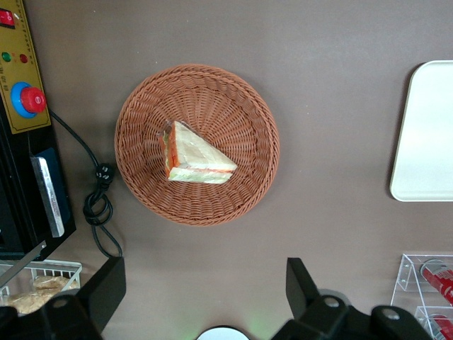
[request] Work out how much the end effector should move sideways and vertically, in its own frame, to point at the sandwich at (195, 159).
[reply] Left: 3.9 centimeters; up: 2.8 centimeters
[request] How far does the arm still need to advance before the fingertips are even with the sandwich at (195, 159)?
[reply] 28.1 centimeters
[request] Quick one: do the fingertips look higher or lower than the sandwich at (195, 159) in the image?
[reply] Lower
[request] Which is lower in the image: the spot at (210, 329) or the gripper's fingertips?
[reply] The spot at (210, 329)
